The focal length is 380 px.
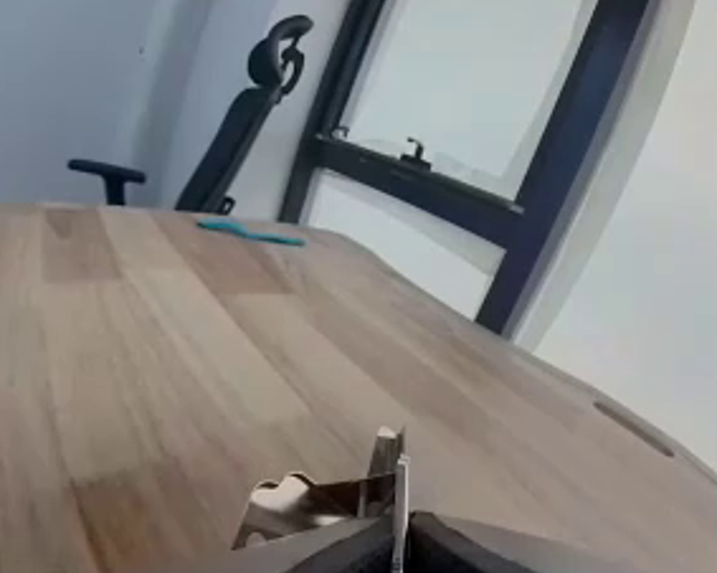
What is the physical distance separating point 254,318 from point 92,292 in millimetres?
149

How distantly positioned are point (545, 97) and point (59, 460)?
1.030m

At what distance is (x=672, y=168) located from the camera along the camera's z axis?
2.069ft

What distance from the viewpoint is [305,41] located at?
1.164m

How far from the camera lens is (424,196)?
103.2cm

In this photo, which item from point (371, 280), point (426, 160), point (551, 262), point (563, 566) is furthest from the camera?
point (426, 160)

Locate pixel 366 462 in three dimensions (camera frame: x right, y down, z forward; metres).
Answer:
(0.003, 0.111, 0.225)

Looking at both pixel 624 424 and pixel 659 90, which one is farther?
pixel 659 90

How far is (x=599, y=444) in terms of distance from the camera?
32.4cm

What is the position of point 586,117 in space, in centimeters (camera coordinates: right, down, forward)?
(45.5, -35.8, 67.7)

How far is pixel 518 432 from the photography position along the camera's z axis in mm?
308

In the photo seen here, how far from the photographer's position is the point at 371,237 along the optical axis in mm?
1212

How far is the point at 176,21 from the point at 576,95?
1.593 m

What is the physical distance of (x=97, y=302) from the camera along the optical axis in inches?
11.81

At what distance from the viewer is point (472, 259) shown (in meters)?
0.941

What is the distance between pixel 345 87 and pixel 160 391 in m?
1.291

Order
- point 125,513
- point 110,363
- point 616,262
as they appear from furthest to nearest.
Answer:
point 616,262, point 110,363, point 125,513

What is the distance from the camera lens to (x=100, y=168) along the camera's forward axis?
106.7cm

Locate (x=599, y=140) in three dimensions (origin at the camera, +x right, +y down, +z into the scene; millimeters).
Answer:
(489, -317, 686)

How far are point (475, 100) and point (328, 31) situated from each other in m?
0.592

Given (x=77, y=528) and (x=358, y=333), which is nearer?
(x=77, y=528)

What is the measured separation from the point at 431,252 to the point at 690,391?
2.353 feet

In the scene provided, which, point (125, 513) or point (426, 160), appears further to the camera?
point (426, 160)
